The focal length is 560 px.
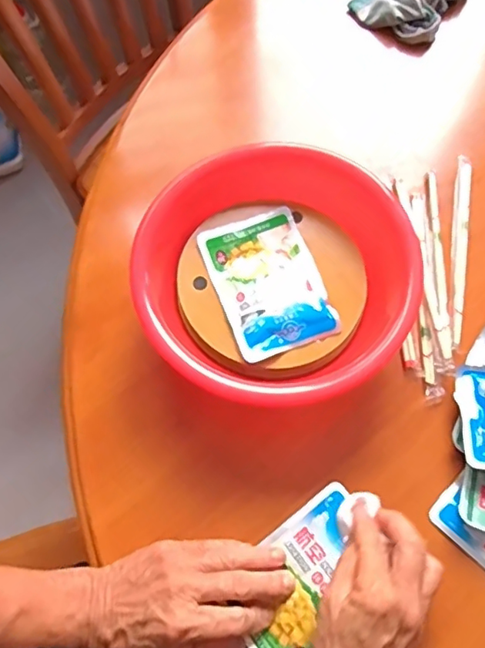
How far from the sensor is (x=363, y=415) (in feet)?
1.55

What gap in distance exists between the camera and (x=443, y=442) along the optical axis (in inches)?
18.03

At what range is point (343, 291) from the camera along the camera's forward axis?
1.616ft

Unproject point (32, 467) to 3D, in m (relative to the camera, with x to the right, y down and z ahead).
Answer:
(-0.458, 0.312, 1.247)

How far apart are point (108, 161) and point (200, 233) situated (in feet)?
0.55

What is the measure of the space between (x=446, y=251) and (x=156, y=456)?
32.1 cm

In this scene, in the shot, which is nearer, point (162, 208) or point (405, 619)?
point (405, 619)

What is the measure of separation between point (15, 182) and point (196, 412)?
1225 mm

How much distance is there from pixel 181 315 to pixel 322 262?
139 mm

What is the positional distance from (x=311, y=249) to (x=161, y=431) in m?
0.21

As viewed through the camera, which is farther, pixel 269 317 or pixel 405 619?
pixel 269 317

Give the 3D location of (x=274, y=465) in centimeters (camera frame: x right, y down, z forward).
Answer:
(2.7, 11.6, 46.5)

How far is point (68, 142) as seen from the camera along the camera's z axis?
3.046 ft

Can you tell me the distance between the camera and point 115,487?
0.46 meters

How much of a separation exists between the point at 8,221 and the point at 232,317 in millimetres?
1192

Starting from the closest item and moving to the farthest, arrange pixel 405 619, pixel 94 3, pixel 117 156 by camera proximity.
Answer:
pixel 405 619 → pixel 117 156 → pixel 94 3

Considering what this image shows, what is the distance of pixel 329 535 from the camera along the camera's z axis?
43.4 cm

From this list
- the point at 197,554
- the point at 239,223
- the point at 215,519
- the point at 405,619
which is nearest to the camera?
the point at 405,619

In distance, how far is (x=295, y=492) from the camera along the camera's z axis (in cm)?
45.3

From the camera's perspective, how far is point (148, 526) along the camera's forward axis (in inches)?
17.60

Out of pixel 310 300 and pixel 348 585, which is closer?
pixel 348 585

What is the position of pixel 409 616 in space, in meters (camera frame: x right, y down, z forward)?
(0.106, 0.184, 0.356)

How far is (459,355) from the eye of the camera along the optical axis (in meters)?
0.48
